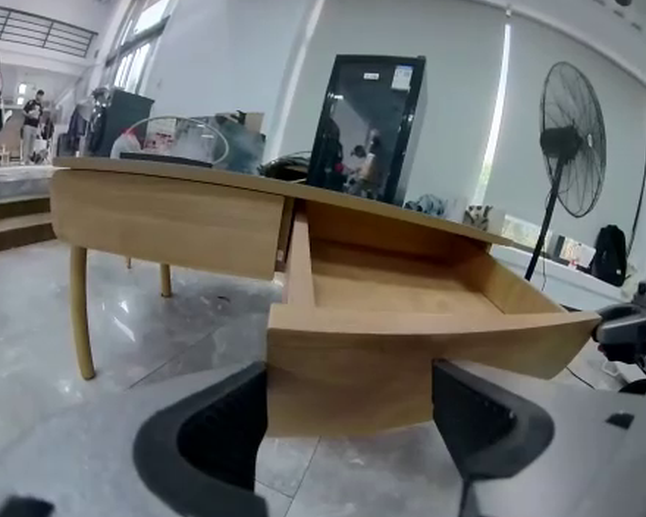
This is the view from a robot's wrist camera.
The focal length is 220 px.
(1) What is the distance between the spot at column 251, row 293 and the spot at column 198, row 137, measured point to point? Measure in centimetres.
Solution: Looks like 119.5 cm.
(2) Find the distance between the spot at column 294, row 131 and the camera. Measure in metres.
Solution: Close to 1.831 m.
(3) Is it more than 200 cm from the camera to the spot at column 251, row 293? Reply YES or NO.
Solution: NO
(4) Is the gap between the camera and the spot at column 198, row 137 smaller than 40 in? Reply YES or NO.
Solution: NO
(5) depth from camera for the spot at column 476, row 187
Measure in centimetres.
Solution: That's 146.0 cm.
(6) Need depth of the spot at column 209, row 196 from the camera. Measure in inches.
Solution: 9.9 in from the camera.
